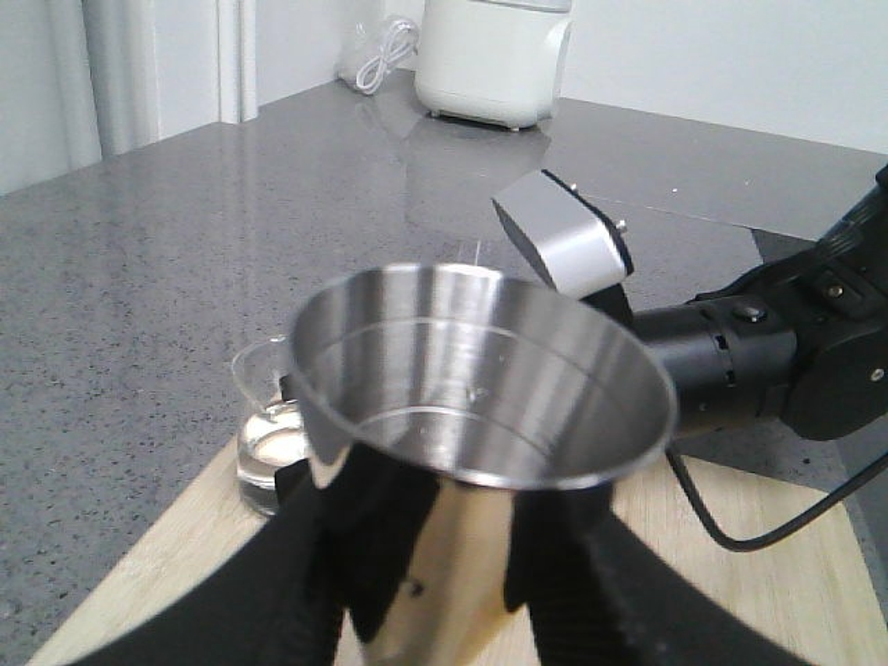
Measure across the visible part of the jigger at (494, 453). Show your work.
Physical size ≈ 4.5 cm
Edge pixels: (463, 267), (520, 605)
Size in the image = sqrt((520 - 463)^2 + (605 - 267)^2) = 343 px
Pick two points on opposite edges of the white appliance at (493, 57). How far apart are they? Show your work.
Physical size ≈ 20.2 cm
Edge pixels: (419, 47), (562, 67)
Size in the image = sqrt((562 - 419)^2 + (67 - 47)^2) = 144 px
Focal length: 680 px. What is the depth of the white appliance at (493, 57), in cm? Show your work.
Distance from the camera = focal length * physical size / size in the image = 680 * 20.2 / 144 = 95.4 cm
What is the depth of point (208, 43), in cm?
78.1
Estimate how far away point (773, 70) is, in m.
1.17
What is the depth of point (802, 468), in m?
0.38
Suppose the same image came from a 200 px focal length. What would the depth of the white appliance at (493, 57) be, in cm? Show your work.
Distance from the camera = focal length * physical size / size in the image = 200 * 20.2 / 144 = 28.1 cm
